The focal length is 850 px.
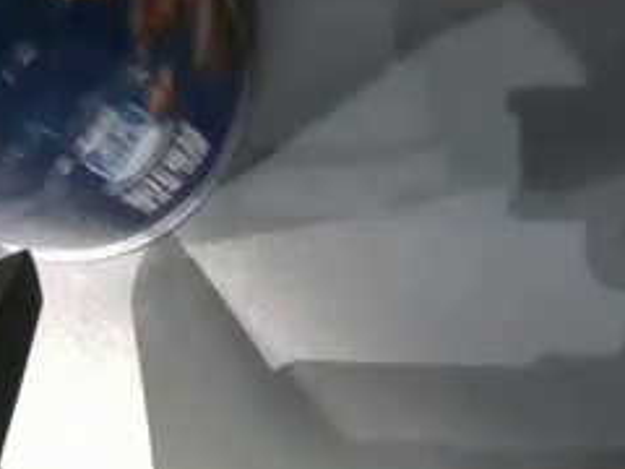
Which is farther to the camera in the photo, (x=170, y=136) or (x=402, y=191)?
(x=402, y=191)

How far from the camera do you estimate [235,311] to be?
16.7 cm

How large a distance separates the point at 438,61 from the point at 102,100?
0.08m

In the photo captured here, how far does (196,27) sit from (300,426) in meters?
0.08

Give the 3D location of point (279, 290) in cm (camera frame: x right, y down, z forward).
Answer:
(-0.6, 1.1, 16.7)

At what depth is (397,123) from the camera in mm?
169

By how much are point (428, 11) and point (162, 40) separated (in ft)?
0.22

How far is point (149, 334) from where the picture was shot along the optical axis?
0.17 meters

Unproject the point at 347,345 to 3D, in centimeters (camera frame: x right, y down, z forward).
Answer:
(0.7, 2.2, 16.4)

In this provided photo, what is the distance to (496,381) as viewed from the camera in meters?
0.16

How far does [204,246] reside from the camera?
0.17m

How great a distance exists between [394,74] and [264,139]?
2.9 centimetres

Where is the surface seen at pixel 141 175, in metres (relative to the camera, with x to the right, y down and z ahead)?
(-0.028, -0.009, 0.141)

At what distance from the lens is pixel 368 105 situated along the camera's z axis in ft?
0.56

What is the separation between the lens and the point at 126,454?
166mm

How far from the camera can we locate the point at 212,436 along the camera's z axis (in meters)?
0.16

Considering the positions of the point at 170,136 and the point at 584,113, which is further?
the point at 584,113

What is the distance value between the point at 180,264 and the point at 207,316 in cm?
1.2

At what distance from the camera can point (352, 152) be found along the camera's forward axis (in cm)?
16.9

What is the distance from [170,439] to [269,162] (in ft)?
0.19
